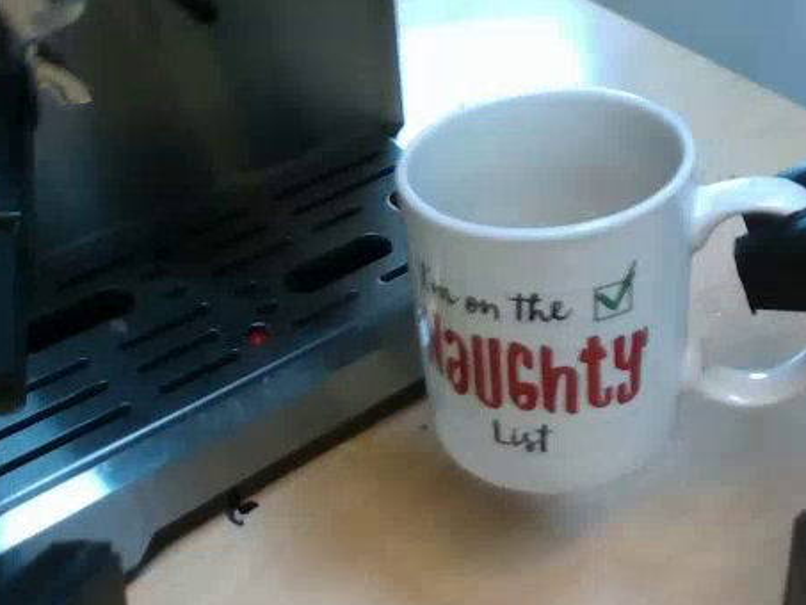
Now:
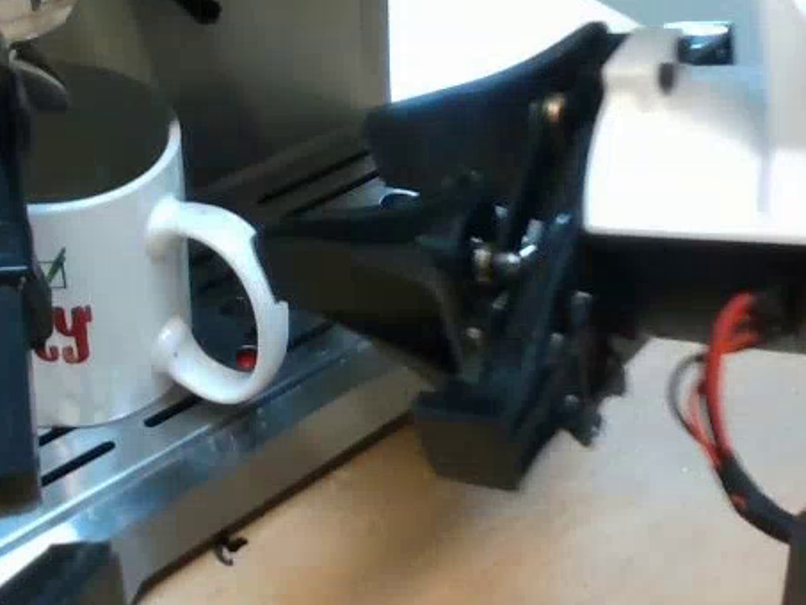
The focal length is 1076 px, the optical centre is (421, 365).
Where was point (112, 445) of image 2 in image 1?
[128, 408]
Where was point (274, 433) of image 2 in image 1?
[282, 399]
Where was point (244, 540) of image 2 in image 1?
[255, 503]
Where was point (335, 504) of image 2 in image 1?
[340, 473]
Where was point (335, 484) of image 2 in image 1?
[341, 456]
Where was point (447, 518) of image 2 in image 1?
[445, 487]
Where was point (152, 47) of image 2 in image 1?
[171, 53]
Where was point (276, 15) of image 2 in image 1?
[288, 24]
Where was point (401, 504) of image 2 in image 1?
[402, 474]
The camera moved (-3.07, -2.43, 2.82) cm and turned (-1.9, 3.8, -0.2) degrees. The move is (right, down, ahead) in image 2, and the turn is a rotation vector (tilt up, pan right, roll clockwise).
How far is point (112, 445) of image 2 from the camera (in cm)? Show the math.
Same point in image 1: (128, 408)
Lens distortion: small
Corrected for the turn = (128, 408) rotated by (1.9, -3.8, 0.2) degrees = (50, 372)
Shift in y = 372 − 445 = -73 px
Pixels from centre = 372 − 365 = 7 px
Depth = (focal length × move down − pixels from centre × move ahead) / shift = (1076 × (-2.43) − 7 × 2.82) / (-73) = (-2614.68 − 19.74) / (-73) = -2634.42 / (-73) = 36.1 cm
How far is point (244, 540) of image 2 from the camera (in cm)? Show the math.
Same point in image 1: (255, 503)
Lens distortion: small
Corrected for the turn = (255, 503) rotated by (1.9, -3.8, 0.2) degrees = (181, 468)
Shift in y = 468 − 540 = -72 px
Pixels from centre = 468 − 365 = 103 px
Depth = (focal length × move down − pixels from centre × move ahead) / shift = (1076 × (-2.43) − 103 × 2.82) / (-72) = (-2614.68 − 290.46) / (-72) = -2905.14 / (-72) = 40.3 cm
